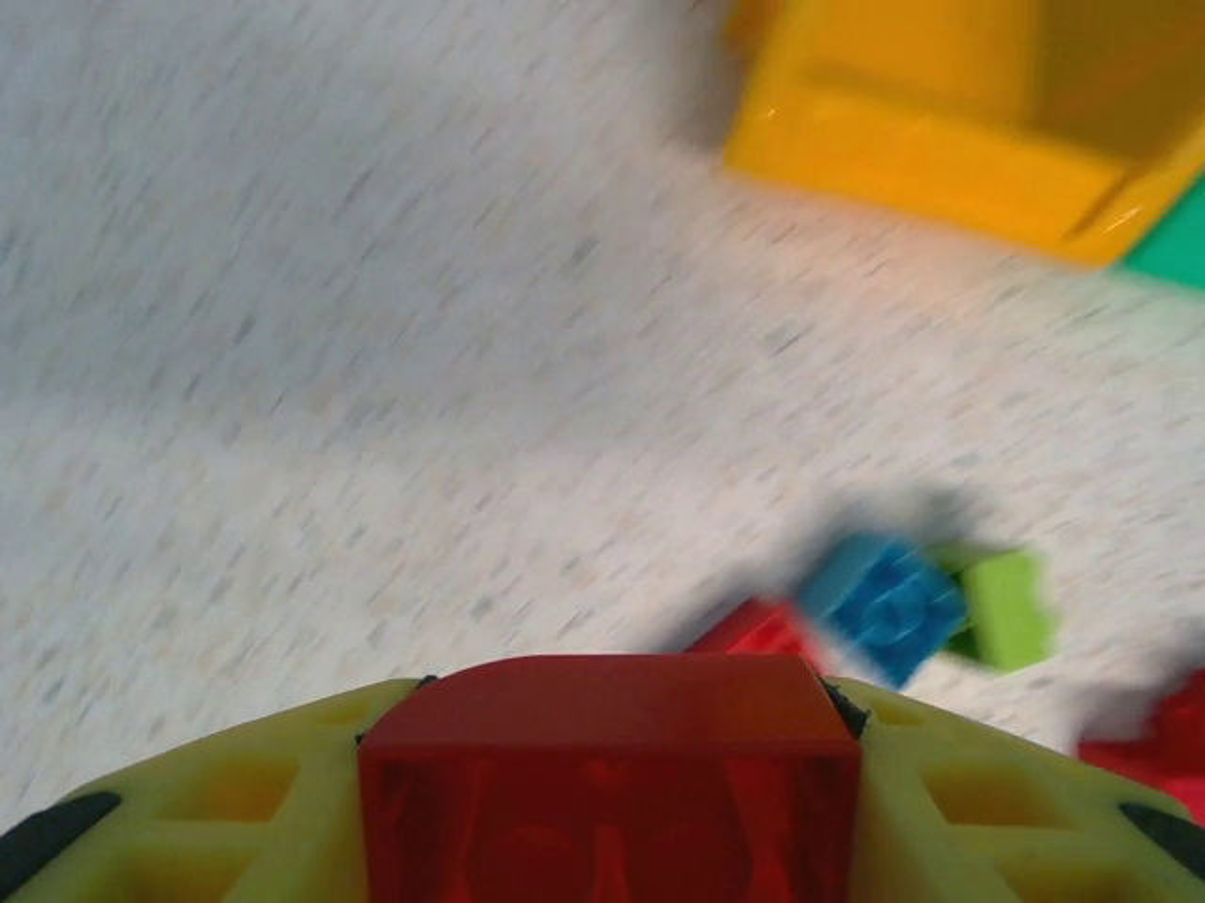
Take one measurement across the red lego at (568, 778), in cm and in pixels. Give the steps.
Real span ≈ 4.6 cm
Edge pixels: (360, 778), (857, 778)
Span in pixels = 857 - 360 = 497 px
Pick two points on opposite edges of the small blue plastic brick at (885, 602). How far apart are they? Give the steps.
Real span ≈ 3.1 cm
Edge pixels: (851, 642), (924, 559)
Span in pixels = √((924 - 851)² + (642 - 559)²) = 111 px
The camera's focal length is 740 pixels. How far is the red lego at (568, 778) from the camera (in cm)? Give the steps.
Distance = focal length × real span / span in pixels = 740 × 4.6 / 497 = 6.8 cm
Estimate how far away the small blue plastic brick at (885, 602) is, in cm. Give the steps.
Distance = focal length × real span / span in pixels = 740 × 3.1 / 111 = 20.7 cm
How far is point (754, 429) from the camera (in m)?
0.22
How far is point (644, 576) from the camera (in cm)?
20.8
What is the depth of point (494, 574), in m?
0.20
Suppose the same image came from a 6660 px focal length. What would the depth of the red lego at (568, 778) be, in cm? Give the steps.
Distance = focal length × real span / span in pixels = 6660 × 4.6 / 497 = 61.6 cm
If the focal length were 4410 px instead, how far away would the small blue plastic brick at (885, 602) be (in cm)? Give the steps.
Distance = focal length × real span / span in pixels = 4410 × 3.1 / 111 = 123.2 cm
